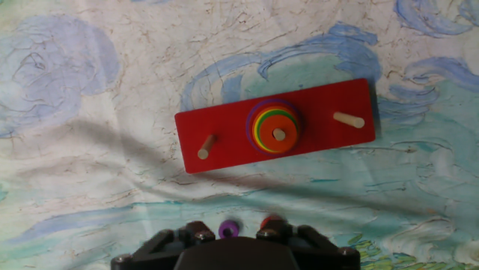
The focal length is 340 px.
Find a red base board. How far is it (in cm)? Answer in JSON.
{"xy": [343, 97], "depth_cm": 31.0}
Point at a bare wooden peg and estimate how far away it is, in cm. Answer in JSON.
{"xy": [353, 121], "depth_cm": 25.8}
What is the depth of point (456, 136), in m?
0.32
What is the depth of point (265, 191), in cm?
32.9
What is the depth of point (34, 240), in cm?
33.4
